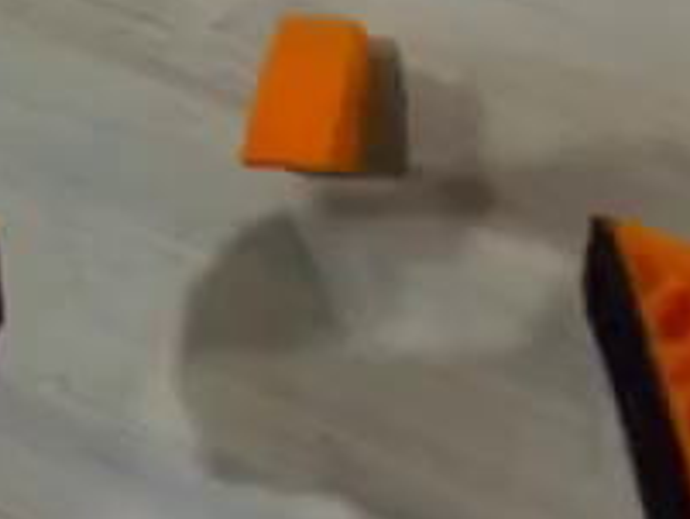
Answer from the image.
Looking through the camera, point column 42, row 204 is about 14.6 inches away.
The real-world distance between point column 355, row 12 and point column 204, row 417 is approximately 5.0 inches.
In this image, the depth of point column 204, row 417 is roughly 14.5 inches.
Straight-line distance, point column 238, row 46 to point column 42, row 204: 3.0 inches.
